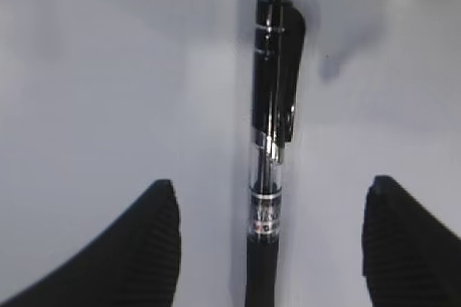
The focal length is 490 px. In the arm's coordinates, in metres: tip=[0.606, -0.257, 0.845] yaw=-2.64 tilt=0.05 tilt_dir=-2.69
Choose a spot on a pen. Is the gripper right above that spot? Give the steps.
Pen: at (272, 169)
Going straight down, the gripper lands at: (259, 112)
Gap right in the picture ≈ 0.003 m
Gap up in the picture ≈ -0.021 m
Picture right, in the arm's axes = (cos(yaw), sin(yaw)) = (cos(-2.64), sin(-2.64)) = (-0.877, -0.481)
Picture up, in the arm's axes = (-sin(yaw), cos(yaw)) = (0.481, -0.877)
Move = gap right × picture right + gap up × picture up = 0.003 × (-0.877, -0.481) + (-0.021) × (0.481, -0.877) = (-0.013, 0.017) m
Goal = tip + move = (0.606, -0.257) + (-0.013, 0.017) = (0.593, -0.240) m
Length of the move = √((-0.013)² + 0.017²) = 0.021 m
Lined up (within 0.02 m)? 0.021 ≥ 0.02, so no
